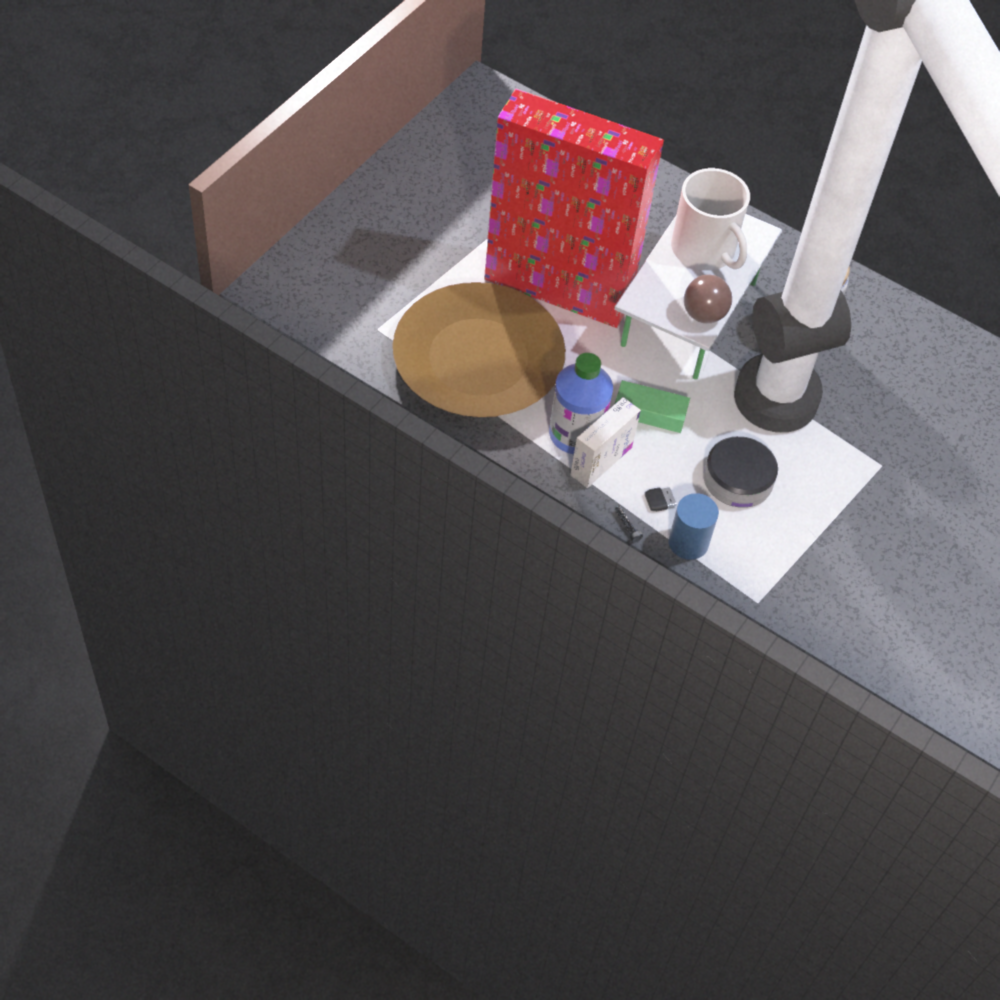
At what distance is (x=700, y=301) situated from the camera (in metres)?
1.991

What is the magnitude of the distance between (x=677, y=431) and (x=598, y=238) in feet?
0.828

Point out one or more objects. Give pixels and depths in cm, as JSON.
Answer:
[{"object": "cylinder", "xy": [693, 526], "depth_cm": 189.4}, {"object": "box", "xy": [568, 205], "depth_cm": 200.2}]

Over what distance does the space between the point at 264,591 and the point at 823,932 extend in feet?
2.276

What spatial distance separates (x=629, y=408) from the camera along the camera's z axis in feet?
6.459

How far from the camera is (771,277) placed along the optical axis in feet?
7.233

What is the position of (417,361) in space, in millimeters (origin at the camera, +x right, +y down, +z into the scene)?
(-102, -171, 2073)

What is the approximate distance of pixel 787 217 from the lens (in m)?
3.294

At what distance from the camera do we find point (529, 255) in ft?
6.881

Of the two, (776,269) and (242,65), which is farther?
(242,65)

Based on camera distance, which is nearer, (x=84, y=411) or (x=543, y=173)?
(x=84, y=411)

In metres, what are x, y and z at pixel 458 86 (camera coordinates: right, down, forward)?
(-0.058, -0.583, 2.370)

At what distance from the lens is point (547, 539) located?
1.414 m

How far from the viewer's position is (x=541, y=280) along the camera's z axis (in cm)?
212.4

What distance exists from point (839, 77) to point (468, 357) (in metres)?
1.776

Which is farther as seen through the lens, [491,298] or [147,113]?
[147,113]

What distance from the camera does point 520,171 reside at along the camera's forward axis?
1.990 m

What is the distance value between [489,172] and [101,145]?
4.214ft
